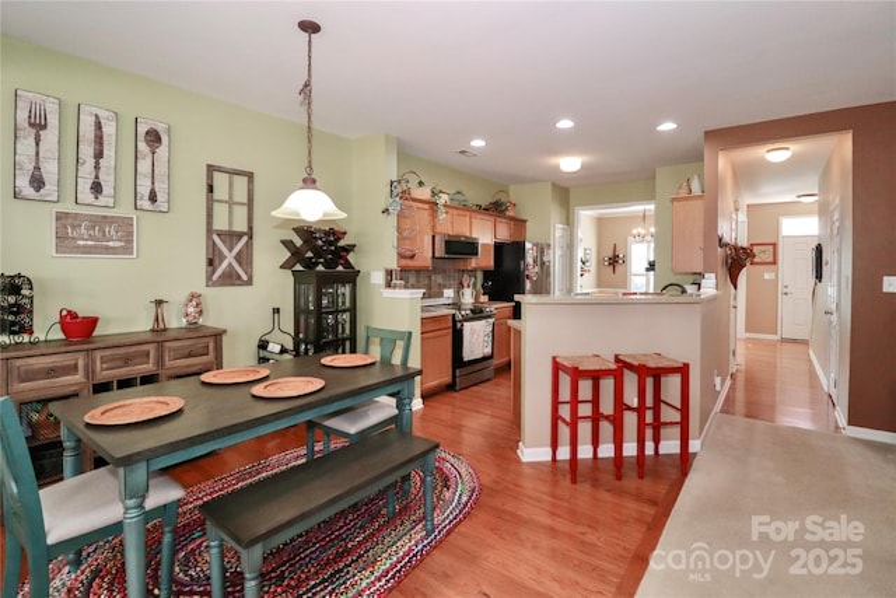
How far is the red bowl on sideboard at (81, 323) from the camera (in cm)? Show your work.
Edges: (58, 322), (98, 322)
Actual size ≈ 24.5 cm
Size in pixels = 98 − 58 = 40 px
Focal length ≈ 450 px
Depth = focal length × actual size / size in pixels = 450 × 24.5 / 40 = 275.6 cm
